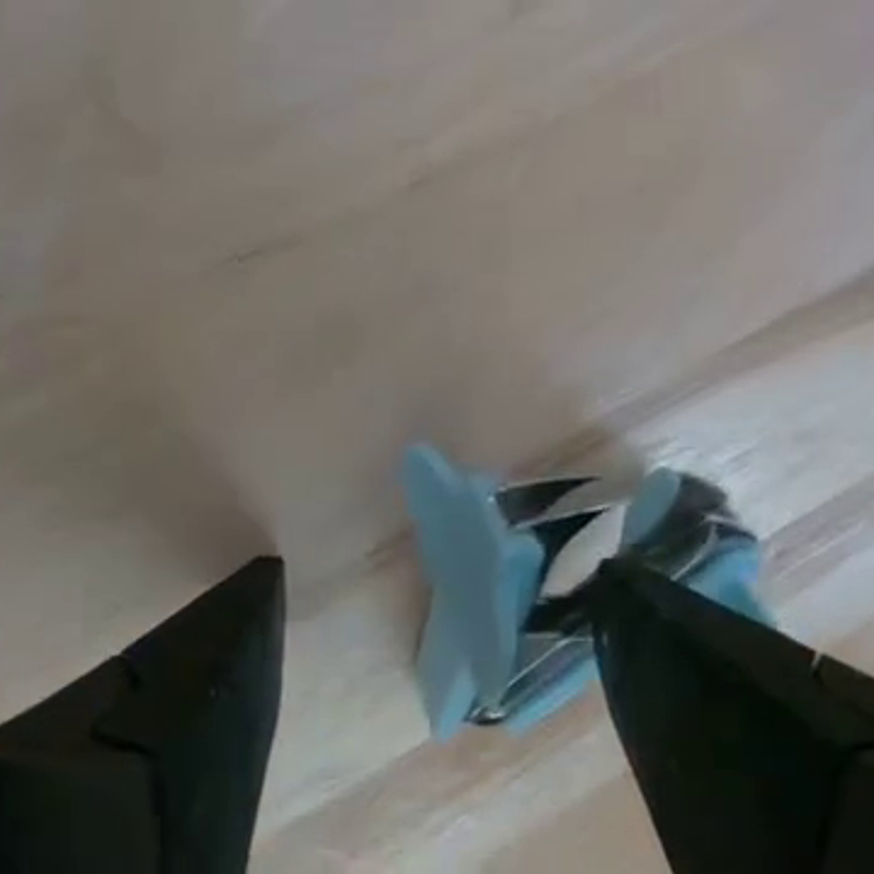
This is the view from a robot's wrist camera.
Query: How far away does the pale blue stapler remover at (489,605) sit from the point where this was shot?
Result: 10.8 cm.
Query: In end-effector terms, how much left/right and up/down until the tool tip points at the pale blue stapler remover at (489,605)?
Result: Right 0.7 cm and down 0.2 cm.
